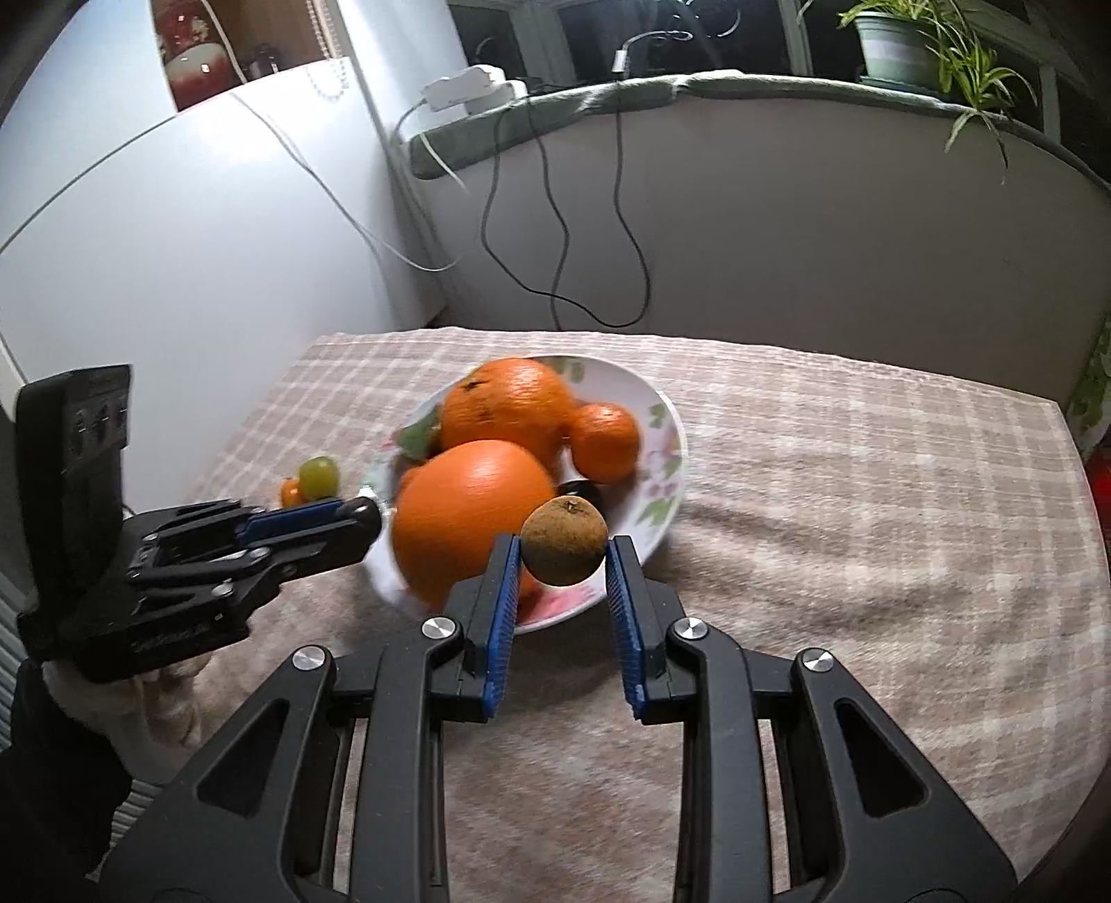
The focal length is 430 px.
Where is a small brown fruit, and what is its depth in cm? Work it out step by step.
Position in the image: (563, 542)
Endpoints: (540, 506), (588, 578)
Apparent size = √((588 - 540)² + (578 - 506)²) = 87 px
Real size ≈ 2.4 cm
Depth = focal length · real size / apparent size = 430 · 2.4 / 87 = 11.9 cm
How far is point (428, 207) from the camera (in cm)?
61.0
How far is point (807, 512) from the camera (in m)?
0.19
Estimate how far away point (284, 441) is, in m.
0.35
